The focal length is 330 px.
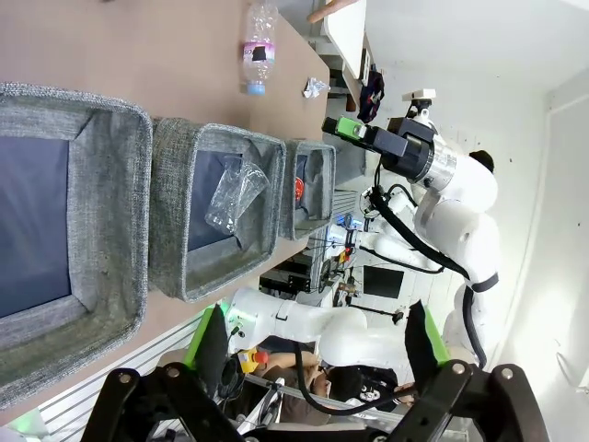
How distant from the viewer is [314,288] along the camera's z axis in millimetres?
2107

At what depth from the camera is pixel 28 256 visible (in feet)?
0.78

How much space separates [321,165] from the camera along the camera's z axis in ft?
3.00

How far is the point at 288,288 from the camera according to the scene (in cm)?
221.0

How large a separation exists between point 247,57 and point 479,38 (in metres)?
2.51

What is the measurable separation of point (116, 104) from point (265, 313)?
0.79 meters

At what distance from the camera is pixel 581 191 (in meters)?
2.00

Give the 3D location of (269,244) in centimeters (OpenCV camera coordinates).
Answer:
(-5.3, 3.5, 63.2)

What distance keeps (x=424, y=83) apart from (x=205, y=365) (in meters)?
3.68

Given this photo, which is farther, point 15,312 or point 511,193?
point 511,193

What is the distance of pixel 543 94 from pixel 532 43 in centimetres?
118.7

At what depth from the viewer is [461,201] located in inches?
21.63

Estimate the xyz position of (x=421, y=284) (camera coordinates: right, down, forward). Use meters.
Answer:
(1.297, 0.618, 3.306)

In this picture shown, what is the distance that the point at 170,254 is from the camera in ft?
1.21

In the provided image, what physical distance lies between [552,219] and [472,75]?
5.530ft

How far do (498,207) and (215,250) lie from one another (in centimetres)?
339.7

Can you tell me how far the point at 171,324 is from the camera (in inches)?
19.28

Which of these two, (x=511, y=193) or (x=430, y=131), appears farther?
(x=511, y=193)

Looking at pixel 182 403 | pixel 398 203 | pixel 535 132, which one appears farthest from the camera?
pixel 535 132

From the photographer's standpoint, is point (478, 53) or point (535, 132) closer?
point (478, 53)

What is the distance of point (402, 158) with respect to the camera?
0.50 metres

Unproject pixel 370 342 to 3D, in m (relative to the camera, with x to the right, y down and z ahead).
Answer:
(0.192, 0.304, 0.827)

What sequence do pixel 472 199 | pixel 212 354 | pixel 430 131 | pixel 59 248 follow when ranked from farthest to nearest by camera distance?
pixel 472 199 → pixel 430 131 → pixel 59 248 → pixel 212 354
